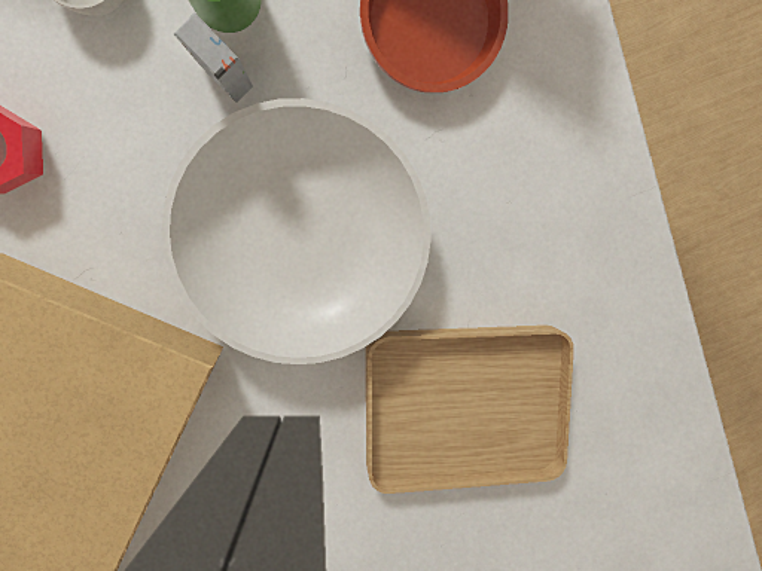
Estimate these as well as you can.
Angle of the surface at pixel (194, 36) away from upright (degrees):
90
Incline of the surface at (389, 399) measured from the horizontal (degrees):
0
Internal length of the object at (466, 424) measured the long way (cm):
9.9
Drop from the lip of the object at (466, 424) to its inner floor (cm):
0.9
